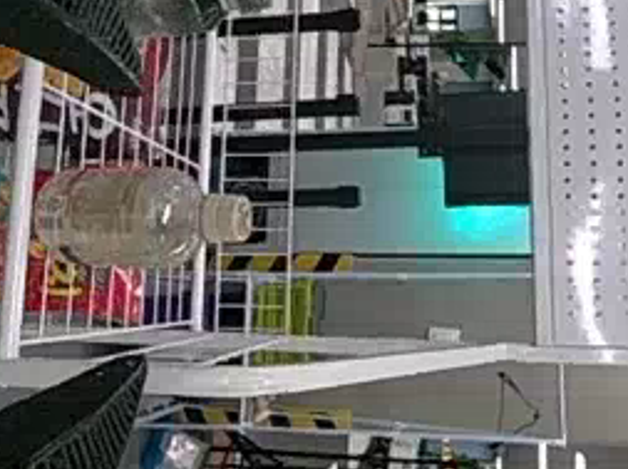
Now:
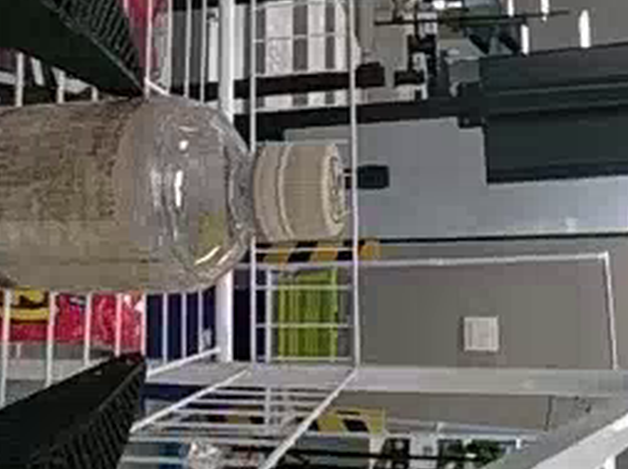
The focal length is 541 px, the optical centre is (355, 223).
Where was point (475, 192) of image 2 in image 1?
[435, 214]
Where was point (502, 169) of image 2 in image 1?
[458, 195]
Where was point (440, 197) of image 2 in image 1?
[411, 216]
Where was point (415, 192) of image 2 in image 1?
[384, 211]
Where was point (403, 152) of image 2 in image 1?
[379, 173]
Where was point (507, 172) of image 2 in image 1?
[462, 197]
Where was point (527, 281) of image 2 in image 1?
[487, 296]
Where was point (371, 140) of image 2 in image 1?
[344, 165]
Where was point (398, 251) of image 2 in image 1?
[369, 265]
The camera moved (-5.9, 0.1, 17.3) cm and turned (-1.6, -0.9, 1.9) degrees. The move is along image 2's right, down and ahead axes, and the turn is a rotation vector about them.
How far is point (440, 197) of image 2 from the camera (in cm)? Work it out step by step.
Same point in image 1: (411, 216)
Lens distortion: small
Without the rotation = (411, 216) rotated by (1.6, 0.9, -1.9) degrees = (419, 199)
Disparity in x = 419 - 440 = -21 px
Pixels from centre = 419 - 355 = 64 px
Depth = (focal length * move right - pixels from centre * move ahead) / disparity = (541 * (-5.9) - 64 * 17.3) / (-21) = (-3191.9 - 1107.2) / (-21) = -4299.1 / (-21) = 204.7 cm
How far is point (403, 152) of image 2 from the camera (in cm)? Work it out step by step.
Same point in image 1: (379, 173)
Lens distortion: small
Without the rotation = (379, 173) rotated by (1.6, 0.9, -1.9) degrees = (386, 157)
Disparity in x = 386 - 403 = -17 px
Pixels from centre = 386 - 355 = 31 px
Depth = (focal length * move right - pixels from centre * move ahead) / disparity = (541 * (-5.9) - 31 * 17.3) / (-17) = (-3191.9 - 536.3) / (-17) = -3728.2 / (-17) = 219.3 cm
